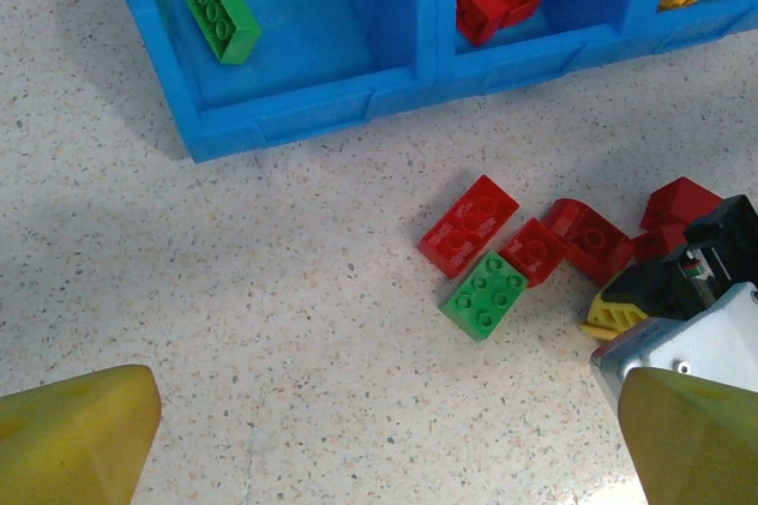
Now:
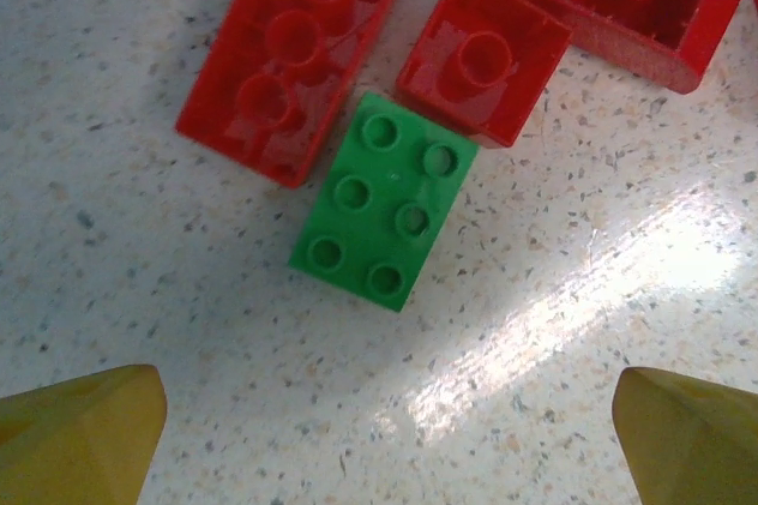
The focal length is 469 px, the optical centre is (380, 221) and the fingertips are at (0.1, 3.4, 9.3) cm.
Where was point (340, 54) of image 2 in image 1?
[482, 233]
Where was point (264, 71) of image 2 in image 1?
[455, 230]
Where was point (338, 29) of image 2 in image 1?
[484, 225]
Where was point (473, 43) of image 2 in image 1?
[532, 244]
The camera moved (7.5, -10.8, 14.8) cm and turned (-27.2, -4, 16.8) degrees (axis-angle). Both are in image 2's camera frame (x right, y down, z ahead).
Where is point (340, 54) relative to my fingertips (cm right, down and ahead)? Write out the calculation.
Match in image 1: (482, 233)
Lens distortion: small
Without the rotation = (482, 233) rotated by (27.2, 4, -16.8) degrees = (495, -46)
Shift in x = 495 - 340 = 155 px
Pixels from centre = 495 - 380 = 115 px
Depth = (focal length * move right - pixels from centre * move ahead) / shift = (469 * 7.5 - 115 * 14.8) / 155 = (3517.5 - 1702) / 155 = 1815.5 / 155 = 11.7 cm
Right of the camera = (x - centre x) * depth / focal length = (340 - 380) * 11.7 / 469 = -1.0 cm
Down from the camera = (y - centre y) * depth / focal length = (54 - 221) * 11.7 / 469 = -4.2 cm
From the fingertips = (right, down, depth) - fingertips = (-1.0, -4.2, 11.7) - (0.1, 3.4, 9.3) = (-1.1, -7.6, 2.4) cm
Would closing now pinch that exact spot? no
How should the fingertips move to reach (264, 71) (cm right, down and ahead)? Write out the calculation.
Match in image 1: (455, 230)
Lens distortion: small
Without the rotation = (455, 230) rotated by (27.2, 4, -16.8) degrees = (464, -39)
Shift in x = 464 - 264 = 200 px
Pixels from centre = 464 - 380 = 84 px
Depth = (focal length * move right - pixels from centre * move ahead) / shift = (469 * 7.5 - 84 * 14.8) / 200 = (3517.5 - 1243.2) / 200 = 2274.3 / 200 = 11.4 cm
Right of the camera = (x - centre x) * depth / focal length = (264 - 380) * 11.4 / 469 = -2.8 cm
Down from the camera = (y - centre y) * depth / focal length = (71 - 221) * 11.4 / 469 = -3.6 cm
From the fingertips = (right, down, depth) - fingertips = (-2.8, -3.6, 11.4) - (0.1, 3.4, 9.3) = (-2.9, -7.0, 2.1) cm
Would closing now pinch that exact spot? no
